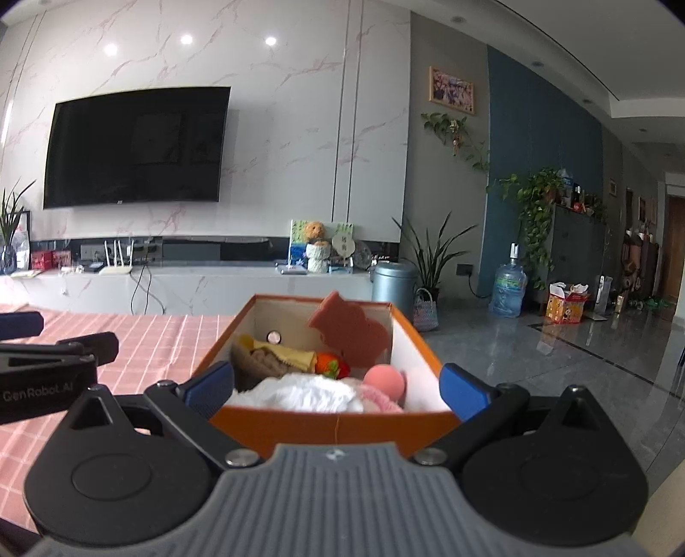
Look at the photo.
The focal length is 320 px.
viewer distance to the spot at pixel x=145, y=137 ... 1.44 m
larger camera distance the spot at pixel x=464, y=223 or the spot at pixel x=391, y=122 ... the spot at pixel x=464, y=223
the spot at pixel x=64, y=229 depth value ... 1.48 m
the spot at pixel x=228, y=250 depth from viewpoint ... 1.84 m
range to the spot at pixel x=179, y=236 ... 1.73 m
sensor-to-spot at pixel x=348, y=114 distance ... 1.85 m
